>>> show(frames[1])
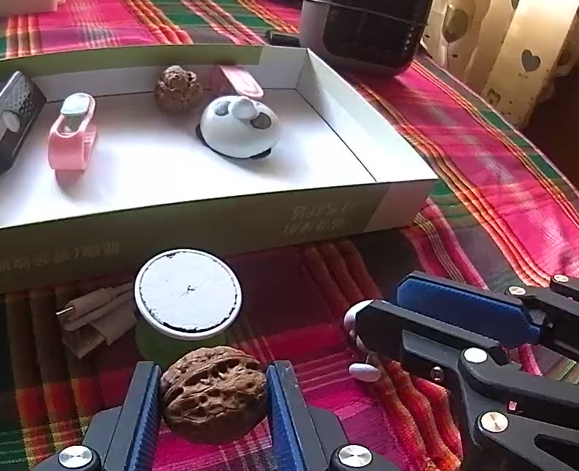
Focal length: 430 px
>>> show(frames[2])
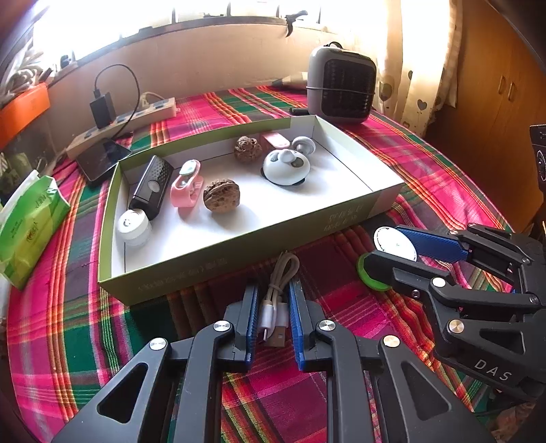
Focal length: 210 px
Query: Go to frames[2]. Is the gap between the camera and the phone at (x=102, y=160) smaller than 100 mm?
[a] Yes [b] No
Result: [b]
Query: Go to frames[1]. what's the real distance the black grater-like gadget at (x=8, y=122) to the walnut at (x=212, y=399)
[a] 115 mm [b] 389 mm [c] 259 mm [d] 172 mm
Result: [d]
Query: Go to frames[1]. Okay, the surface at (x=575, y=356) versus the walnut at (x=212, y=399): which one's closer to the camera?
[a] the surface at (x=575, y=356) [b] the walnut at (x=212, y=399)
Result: [b]
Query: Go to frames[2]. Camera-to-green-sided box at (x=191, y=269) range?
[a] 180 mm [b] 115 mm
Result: [b]
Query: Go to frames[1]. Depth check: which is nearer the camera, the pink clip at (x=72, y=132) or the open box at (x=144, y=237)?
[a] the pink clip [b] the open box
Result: [b]
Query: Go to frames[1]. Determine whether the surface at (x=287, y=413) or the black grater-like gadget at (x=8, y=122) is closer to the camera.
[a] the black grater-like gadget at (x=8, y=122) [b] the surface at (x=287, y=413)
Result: [b]
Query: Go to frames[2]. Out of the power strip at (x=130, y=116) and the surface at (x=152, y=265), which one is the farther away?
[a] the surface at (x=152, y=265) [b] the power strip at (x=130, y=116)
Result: [b]
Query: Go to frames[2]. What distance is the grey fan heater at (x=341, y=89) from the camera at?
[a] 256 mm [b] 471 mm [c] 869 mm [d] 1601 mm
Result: [a]
